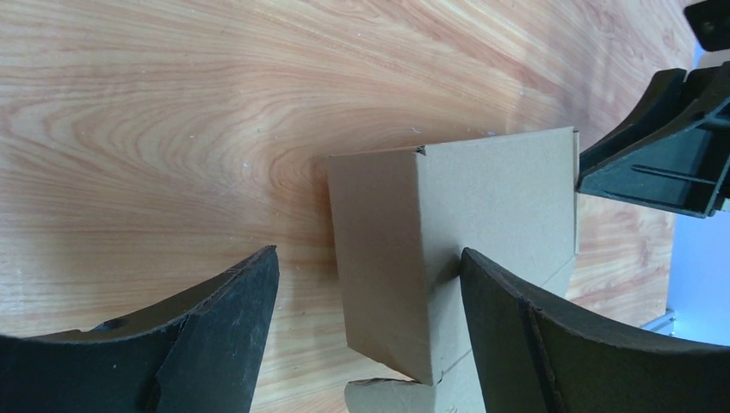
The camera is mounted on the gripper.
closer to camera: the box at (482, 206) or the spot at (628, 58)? the box at (482, 206)
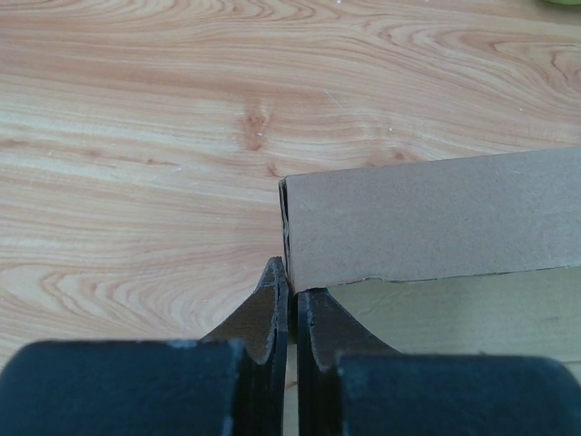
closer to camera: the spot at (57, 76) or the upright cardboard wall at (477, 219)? the upright cardboard wall at (477, 219)
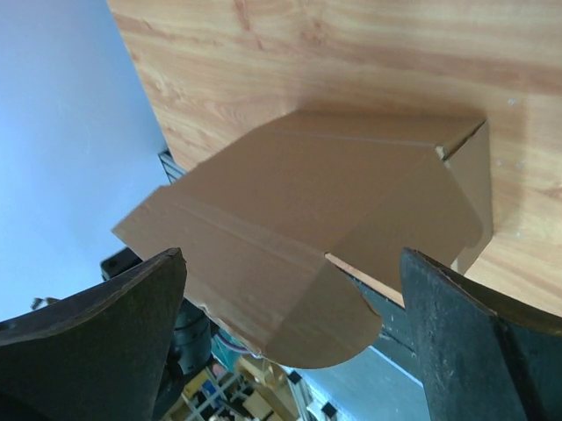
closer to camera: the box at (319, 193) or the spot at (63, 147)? the box at (319, 193)
